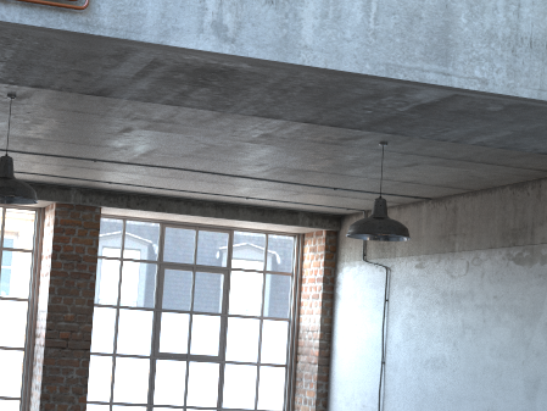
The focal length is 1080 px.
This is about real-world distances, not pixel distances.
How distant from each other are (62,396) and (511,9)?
8681 mm

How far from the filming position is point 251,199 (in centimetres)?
1264

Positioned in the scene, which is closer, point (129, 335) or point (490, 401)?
point (490, 401)

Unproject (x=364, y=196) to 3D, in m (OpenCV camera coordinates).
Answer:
(0.98, -0.09, 11.88)

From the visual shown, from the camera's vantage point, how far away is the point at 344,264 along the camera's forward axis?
1347 cm

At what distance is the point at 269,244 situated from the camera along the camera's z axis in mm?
14233

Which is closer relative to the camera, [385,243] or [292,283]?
[385,243]

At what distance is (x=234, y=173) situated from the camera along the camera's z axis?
1073 centimetres

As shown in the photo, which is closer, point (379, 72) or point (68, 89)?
point (379, 72)

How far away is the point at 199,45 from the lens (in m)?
4.33

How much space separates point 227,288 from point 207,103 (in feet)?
28.8

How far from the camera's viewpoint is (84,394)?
40.5 feet

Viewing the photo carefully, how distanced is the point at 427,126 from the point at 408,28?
99 cm

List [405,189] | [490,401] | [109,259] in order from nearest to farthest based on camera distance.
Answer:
1. [490,401]
2. [405,189]
3. [109,259]

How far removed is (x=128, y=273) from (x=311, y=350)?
250 centimetres

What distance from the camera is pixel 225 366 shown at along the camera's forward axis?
45.4 ft

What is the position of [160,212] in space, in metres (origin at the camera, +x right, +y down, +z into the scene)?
(-1.35, 0.09, 12.83)

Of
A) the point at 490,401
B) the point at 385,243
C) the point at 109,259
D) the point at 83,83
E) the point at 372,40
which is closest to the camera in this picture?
the point at 372,40

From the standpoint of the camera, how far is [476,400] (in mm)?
10492

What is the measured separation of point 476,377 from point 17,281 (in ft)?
18.5

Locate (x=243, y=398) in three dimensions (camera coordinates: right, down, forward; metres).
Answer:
(-0.39, 2.48, 13.90)

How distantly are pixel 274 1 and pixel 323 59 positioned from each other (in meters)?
0.31

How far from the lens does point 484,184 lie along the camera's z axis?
34.6ft
